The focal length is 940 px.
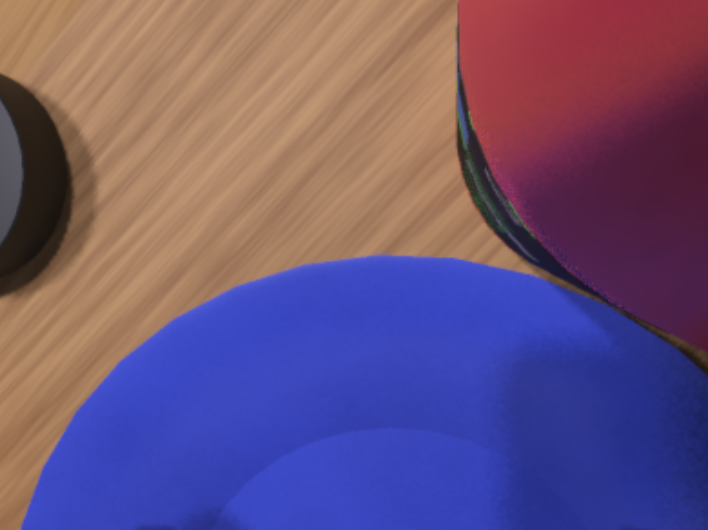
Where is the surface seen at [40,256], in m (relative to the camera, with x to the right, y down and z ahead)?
(-0.068, -0.002, 0.199)

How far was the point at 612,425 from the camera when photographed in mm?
176

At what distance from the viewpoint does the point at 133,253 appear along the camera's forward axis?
0.196 meters

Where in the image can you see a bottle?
[665, 104]

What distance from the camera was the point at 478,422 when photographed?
0.603 feet

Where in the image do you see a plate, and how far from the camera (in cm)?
(418, 525), 18.8 cm

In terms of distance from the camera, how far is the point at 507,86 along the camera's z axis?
0.062m

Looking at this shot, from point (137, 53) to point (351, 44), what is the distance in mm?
45

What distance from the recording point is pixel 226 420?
0.185 metres

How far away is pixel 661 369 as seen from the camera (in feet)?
0.559

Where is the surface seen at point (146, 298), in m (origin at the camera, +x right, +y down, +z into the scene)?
(-0.044, 0.007, 0.196)

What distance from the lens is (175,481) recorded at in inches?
7.38

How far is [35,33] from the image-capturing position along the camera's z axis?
7.77 inches
